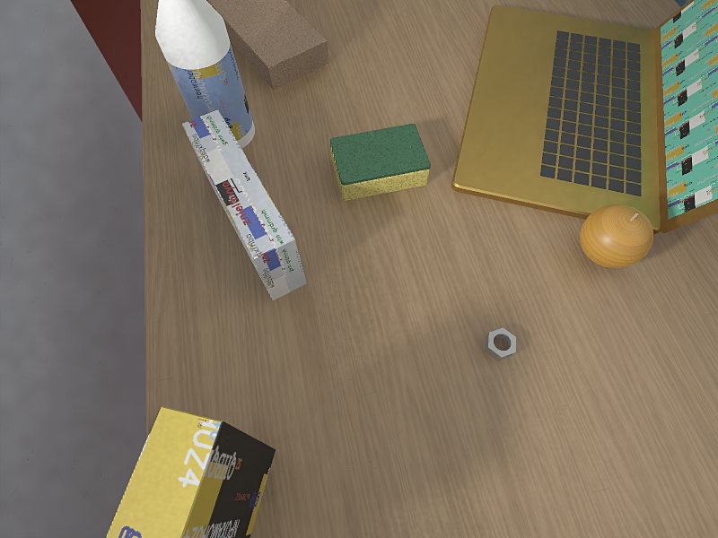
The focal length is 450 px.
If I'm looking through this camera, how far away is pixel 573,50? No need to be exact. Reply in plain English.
Depth: 61 cm.
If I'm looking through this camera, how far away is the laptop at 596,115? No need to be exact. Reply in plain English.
Depth: 56 cm.
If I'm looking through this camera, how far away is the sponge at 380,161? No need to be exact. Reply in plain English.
Depth: 50 cm.
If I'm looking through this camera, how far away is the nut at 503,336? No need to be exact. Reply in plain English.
Depth: 43 cm.
